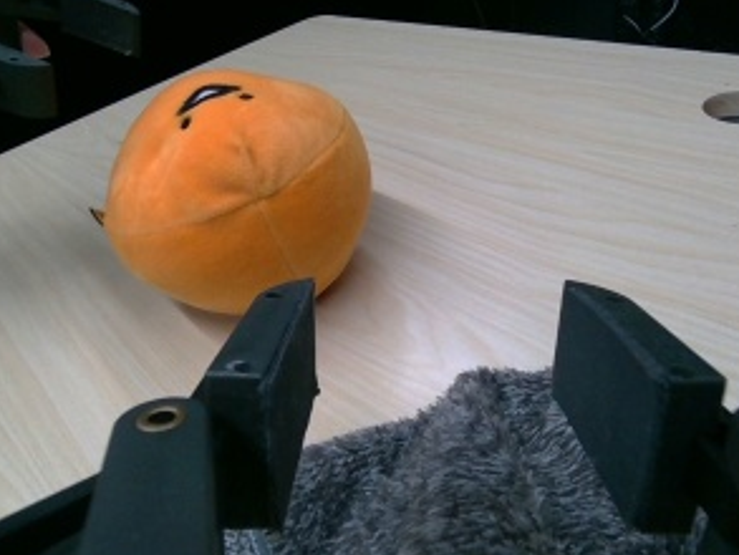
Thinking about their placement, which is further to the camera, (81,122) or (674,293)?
(81,122)

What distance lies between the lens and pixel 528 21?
1548 mm

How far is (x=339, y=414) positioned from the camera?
224 millimetres

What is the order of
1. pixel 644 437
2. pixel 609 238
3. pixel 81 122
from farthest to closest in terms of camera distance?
pixel 81 122
pixel 609 238
pixel 644 437

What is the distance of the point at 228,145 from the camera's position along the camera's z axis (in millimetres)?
212

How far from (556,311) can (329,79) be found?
37.5 centimetres

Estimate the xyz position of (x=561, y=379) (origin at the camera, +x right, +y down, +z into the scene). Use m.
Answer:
(0.036, 0.019, 0.101)

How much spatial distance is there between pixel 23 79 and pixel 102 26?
8.3 cm

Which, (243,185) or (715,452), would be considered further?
(243,185)

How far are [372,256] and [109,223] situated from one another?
13.1cm

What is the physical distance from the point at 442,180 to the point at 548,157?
0.225 ft

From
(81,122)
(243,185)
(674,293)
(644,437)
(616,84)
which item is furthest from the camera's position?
(81,122)

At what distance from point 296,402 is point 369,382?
0.15m

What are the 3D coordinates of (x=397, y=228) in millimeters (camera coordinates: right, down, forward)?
(16, -28, 318)

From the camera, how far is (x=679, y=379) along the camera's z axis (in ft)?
0.22

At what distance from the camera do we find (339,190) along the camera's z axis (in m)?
0.23

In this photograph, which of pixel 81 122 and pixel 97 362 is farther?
pixel 81 122

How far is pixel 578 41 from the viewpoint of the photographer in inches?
19.20

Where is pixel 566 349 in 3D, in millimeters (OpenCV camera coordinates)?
(36, 13, 98)

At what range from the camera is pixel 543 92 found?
422 millimetres

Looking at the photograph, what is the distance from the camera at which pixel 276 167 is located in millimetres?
215

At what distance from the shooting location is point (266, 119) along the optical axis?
21.9cm

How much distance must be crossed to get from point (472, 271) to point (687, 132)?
182 millimetres
